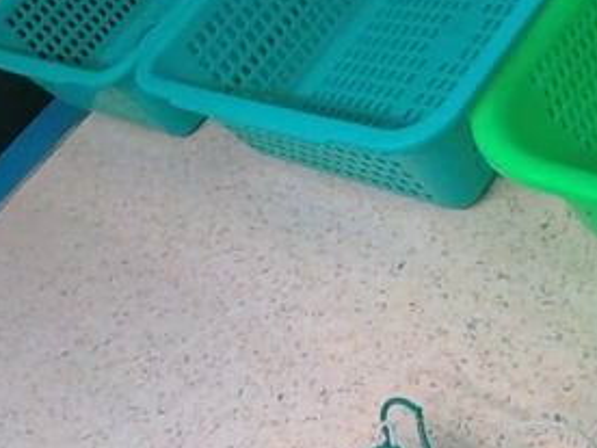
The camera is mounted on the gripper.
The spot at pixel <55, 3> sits 78.8 cm from the camera.
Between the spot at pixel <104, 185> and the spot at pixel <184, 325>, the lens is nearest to the spot at pixel <184, 325>.
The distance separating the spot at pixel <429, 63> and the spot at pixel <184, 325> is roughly 25.0 cm.
